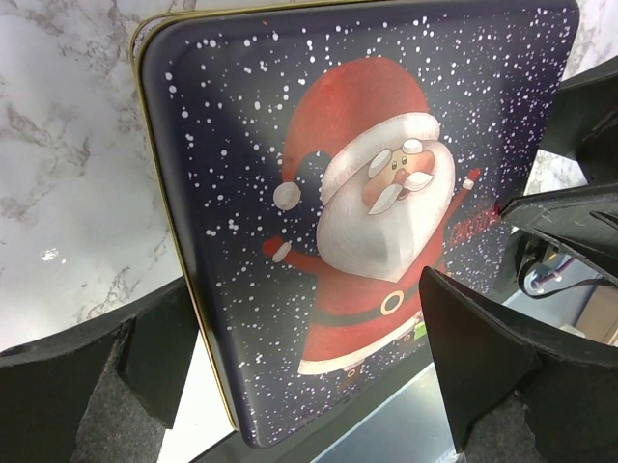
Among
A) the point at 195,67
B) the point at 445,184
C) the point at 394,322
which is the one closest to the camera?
the point at 195,67

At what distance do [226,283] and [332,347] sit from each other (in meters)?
0.064

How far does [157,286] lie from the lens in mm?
178

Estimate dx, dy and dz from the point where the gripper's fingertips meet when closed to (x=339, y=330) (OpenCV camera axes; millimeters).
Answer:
(12, 21, 6)

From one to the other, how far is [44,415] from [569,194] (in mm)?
199

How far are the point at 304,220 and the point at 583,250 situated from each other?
152 millimetres

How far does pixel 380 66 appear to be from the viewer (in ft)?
0.363

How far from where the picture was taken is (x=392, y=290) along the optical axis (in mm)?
164

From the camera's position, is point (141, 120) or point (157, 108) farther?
point (141, 120)

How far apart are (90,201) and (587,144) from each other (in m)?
0.278

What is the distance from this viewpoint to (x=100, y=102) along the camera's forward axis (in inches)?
5.12

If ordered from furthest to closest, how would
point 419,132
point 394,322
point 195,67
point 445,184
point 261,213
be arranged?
point 394,322
point 445,184
point 419,132
point 261,213
point 195,67

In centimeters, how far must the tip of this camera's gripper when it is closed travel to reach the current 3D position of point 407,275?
4.6

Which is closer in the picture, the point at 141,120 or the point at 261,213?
the point at 261,213

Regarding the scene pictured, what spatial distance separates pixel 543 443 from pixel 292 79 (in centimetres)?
9.7

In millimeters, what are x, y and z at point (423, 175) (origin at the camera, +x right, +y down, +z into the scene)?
(41, -22, 143)

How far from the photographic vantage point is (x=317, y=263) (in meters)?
0.132

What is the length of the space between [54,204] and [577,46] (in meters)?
0.373

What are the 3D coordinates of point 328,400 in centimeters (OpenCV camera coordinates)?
(0.7, 7.8, 17.6)

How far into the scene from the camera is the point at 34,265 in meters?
0.142

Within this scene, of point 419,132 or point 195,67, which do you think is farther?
point 419,132

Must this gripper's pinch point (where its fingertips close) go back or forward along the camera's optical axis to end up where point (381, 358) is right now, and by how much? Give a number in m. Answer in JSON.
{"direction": "forward", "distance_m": 0.035}

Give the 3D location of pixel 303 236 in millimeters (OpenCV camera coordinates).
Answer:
(-4, 1, 123)

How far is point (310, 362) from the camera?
0.509ft

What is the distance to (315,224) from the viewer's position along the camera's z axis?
0.124 meters

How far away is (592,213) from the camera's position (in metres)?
0.171

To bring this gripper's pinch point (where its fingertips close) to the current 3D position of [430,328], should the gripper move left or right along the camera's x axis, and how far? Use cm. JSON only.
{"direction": "right", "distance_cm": 4.3}
